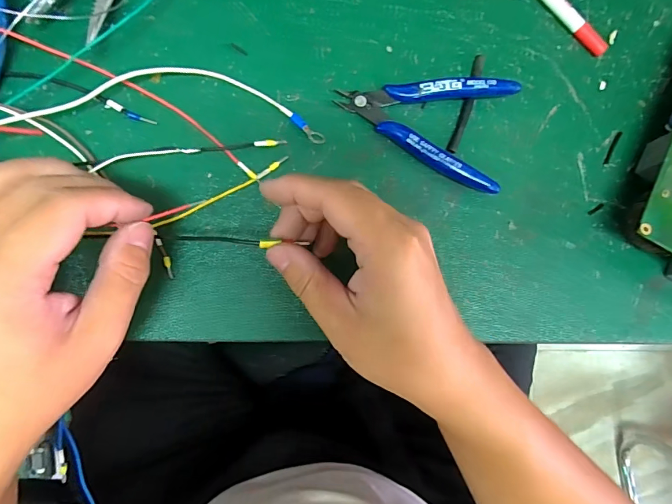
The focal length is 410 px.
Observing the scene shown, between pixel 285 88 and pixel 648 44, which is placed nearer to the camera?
pixel 285 88

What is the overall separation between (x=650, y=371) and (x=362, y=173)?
1257 mm

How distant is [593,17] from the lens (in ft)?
1.02

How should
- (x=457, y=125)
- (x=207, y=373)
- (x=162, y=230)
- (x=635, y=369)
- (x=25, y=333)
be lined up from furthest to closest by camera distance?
(x=635, y=369)
(x=207, y=373)
(x=457, y=125)
(x=162, y=230)
(x=25, y=333)

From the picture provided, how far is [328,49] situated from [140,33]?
0.414 feet

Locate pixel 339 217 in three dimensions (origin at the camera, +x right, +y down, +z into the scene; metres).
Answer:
(0.002, -0.016, 0.192)

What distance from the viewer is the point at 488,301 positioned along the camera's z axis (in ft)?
0.92

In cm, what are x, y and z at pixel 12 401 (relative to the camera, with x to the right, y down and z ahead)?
(-13.1, 6.1, 16.6)

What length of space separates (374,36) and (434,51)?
4.5 cm

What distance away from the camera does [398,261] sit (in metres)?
0.18

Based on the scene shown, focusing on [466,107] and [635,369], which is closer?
[466,107]

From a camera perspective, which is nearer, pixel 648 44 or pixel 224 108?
pixel 224 108

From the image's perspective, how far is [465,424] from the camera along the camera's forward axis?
0.700 ft

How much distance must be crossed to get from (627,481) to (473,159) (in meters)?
1.26

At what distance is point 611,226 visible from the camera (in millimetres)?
295

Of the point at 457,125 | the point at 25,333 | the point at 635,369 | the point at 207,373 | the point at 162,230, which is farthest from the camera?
the point at 635,369

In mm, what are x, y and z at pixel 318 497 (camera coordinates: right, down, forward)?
(-14, 200, 332)

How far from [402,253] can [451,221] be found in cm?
11.2

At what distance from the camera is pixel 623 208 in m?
0.29

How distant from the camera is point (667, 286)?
293 mm

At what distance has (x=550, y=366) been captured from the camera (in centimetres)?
107.4

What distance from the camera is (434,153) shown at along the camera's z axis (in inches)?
10.66

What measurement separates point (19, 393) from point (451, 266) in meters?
0.24
